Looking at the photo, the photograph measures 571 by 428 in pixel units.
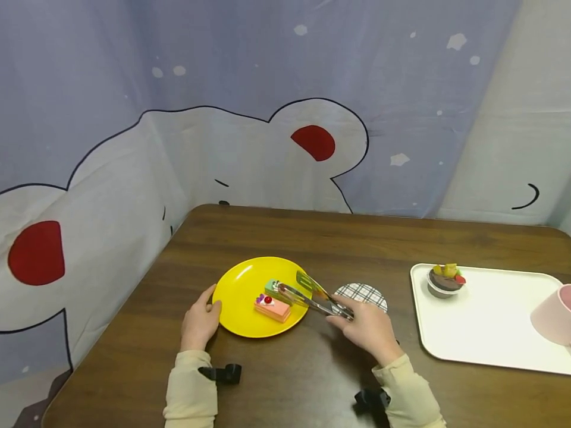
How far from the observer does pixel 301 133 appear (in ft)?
2.200

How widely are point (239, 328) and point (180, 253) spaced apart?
11.65 inches

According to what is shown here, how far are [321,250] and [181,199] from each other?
41.3 centimetres

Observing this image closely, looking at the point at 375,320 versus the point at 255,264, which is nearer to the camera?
the point at 375,320

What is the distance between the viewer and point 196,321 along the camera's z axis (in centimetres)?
50.7

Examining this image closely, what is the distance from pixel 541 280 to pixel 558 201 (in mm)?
259

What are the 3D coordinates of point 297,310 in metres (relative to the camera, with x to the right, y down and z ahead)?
(0.025, 0.207, 0.564)

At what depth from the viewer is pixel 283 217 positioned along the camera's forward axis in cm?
82.9

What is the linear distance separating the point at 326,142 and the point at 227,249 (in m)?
0.383

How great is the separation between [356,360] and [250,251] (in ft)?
1.218

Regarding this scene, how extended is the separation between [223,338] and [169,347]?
9.8cm

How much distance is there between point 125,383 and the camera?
50.1cm

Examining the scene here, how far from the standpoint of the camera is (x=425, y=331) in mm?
517

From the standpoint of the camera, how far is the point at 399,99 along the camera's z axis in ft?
1.885

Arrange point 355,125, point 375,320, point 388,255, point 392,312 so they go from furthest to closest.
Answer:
point 388,255
point 355,125
point 392,312
point 375,320

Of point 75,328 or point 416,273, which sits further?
point 416,273

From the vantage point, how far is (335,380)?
47.9 cm

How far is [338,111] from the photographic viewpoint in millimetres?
609

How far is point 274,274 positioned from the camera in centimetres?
60.3

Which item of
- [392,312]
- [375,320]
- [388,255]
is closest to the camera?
[375,320]

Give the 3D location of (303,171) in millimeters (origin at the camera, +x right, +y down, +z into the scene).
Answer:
(48, -120, 745)

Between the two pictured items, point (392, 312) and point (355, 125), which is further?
point (355, 125)

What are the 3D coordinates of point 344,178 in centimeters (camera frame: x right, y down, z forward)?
(15.2, -9.9, 73.7)
